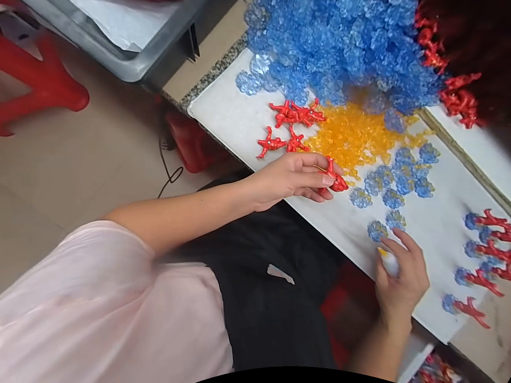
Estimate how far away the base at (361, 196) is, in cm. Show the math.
Opposite edges: (349, 198), (371, 198)
Physical span ≈ 3.6 cm
Apparent span = 371 - 349 = 22 px
Focal length ≈ 220 px
Depth = focal length * physical span / apparent span = 220 * 3.6 / 22 = 36.0 cm
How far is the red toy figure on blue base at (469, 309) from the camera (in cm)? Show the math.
Opposite edges: (442, 306), (490, 327)
Physical span ≈ 8.8 cm
Apparent span = sqrt((490 - 442)^2 + (327 - 306)^2) = 52 px
Depth = focal length * physical span / apparent span = 220 * 8.8 / 52 = 37.2 cm
